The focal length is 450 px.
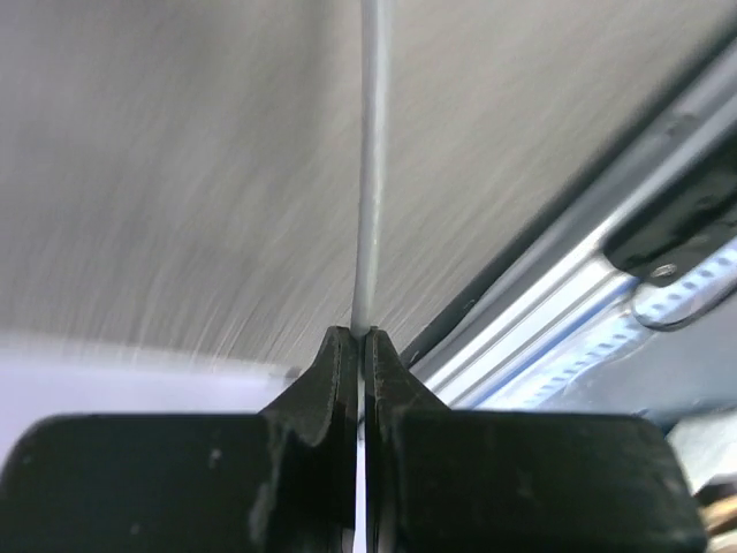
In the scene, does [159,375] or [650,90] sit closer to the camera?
[650,90]

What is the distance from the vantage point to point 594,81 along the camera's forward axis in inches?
6.17

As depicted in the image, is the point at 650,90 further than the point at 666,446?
Yes

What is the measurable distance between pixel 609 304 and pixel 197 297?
0.237 m

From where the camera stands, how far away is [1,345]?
0.589ft

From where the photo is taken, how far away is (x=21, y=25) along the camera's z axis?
0.105m

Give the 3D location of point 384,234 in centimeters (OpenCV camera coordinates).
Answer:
(0.6, -1.8, 18.7)

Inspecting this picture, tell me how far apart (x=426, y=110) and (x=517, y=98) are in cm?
3.3

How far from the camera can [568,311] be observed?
10.59 inches

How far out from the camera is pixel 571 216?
0.209m

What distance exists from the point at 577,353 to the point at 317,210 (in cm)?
23.7

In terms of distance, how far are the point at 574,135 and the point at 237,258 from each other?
0.138 m

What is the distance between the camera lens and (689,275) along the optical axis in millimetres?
272

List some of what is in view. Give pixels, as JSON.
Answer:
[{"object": "thin grey cable", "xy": [369, 173]}]

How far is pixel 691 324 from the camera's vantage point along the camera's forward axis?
13.29 inches

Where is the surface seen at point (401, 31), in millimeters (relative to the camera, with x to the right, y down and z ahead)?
(9, -70, 128)

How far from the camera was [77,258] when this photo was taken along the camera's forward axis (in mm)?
157

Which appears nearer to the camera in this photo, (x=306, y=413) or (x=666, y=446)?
(x=666, y=446)
